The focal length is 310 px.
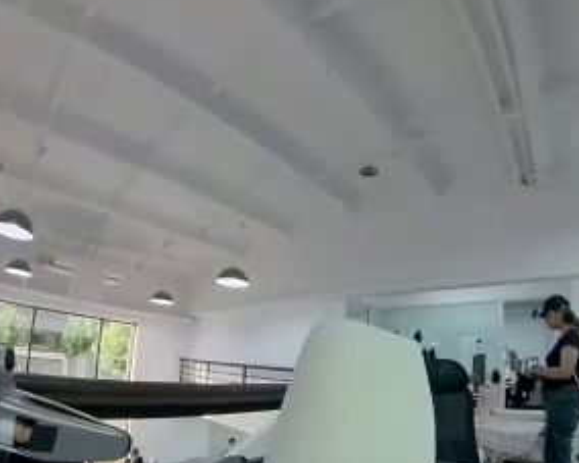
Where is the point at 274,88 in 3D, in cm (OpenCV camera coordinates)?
(-17.3, -140.1, 305.4)

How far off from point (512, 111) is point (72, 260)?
7.436 meters

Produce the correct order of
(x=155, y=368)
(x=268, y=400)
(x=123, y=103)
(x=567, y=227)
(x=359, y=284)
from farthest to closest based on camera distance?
(x=155, y=368) → (x=359, y=284) → (x=123, y=103) → (x=567, y=227) → (x=268, y=400)

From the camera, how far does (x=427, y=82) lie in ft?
8.570

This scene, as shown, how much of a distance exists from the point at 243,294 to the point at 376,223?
2.983 metres

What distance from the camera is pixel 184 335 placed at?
6.568m

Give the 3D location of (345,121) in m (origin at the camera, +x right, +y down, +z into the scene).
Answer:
(0.563, -1.183, 3.274)

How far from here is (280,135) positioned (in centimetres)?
367.5

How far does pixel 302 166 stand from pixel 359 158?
0.710m

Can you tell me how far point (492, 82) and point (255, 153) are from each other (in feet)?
8.907

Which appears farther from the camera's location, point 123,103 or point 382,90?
point 123,103

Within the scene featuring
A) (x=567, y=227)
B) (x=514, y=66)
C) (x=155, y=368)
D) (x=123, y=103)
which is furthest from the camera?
(x=155, y=368)

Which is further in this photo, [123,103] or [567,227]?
[123,103]

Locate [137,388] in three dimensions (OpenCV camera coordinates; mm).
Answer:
(-328, 304, 560)

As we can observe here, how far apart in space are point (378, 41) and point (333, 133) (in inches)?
47.23

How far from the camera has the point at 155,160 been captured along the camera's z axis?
408.1cm

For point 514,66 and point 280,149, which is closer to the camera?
point 514,66

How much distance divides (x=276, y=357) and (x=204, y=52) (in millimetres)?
4498

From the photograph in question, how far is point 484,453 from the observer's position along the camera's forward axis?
1.163 m

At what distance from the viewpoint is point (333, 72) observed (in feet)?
8.344

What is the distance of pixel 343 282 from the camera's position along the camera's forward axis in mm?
4488

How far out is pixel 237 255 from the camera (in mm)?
6098

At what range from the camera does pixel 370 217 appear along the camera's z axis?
4.607 metres
